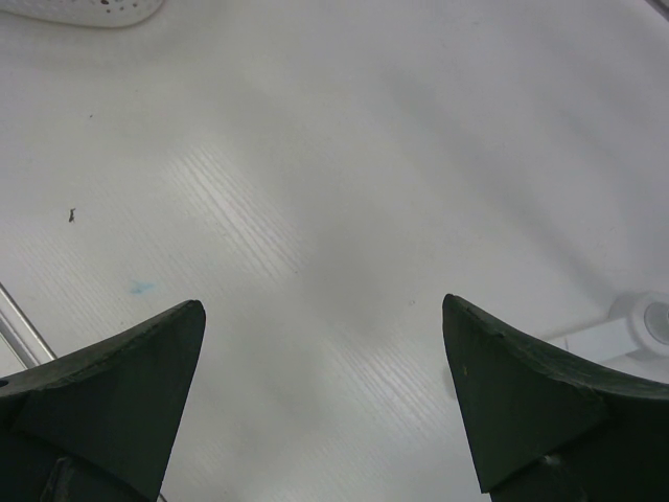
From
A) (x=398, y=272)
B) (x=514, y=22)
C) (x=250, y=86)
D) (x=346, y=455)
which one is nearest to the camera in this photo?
(x=346, y=455)

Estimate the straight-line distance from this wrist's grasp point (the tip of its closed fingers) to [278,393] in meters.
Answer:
0.197

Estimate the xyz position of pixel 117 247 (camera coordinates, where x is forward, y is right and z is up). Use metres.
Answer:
(0.334, -0.178, 0.006)

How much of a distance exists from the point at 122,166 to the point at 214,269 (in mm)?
121

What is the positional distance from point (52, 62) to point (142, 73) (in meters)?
0.079

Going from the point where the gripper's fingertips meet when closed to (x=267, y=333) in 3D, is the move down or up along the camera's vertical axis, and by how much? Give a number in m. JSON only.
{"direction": "down", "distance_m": 0.044}

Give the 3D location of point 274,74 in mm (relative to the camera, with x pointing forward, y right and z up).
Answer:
(390, -59, 170)

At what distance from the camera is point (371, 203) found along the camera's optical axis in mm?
368

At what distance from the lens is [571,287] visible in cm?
36.9

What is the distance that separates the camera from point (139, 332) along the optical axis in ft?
0.358

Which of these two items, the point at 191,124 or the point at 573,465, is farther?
the point at 191,124

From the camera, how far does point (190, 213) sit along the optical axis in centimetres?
34.8

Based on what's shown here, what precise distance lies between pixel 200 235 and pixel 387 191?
16.7 centimetres

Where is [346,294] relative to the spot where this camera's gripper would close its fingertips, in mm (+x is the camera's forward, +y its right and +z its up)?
(196, 13, -14)

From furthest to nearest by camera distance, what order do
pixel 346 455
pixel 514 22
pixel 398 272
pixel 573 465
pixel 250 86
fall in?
pixel 514 22 > pixel 250 86 > pixel 398 272 > pixel 346 455 > pixel 573 465

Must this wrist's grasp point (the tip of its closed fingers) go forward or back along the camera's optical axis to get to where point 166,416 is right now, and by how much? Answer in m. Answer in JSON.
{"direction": "back", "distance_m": 0.033}

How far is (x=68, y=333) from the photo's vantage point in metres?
0.314

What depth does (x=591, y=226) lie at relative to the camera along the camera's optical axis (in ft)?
1.270

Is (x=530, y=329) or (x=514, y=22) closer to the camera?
(x=530, y=329)

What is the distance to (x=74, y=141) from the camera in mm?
352

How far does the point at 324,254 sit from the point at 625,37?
0.419m

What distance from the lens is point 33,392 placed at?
0.068 metres

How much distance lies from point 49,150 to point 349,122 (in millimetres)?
262

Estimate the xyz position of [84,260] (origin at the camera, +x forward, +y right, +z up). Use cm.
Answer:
(32.9, -20.3, -0.5)

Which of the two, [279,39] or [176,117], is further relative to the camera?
[279,39]

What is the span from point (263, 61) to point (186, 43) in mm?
75

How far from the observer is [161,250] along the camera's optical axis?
1.108 ft
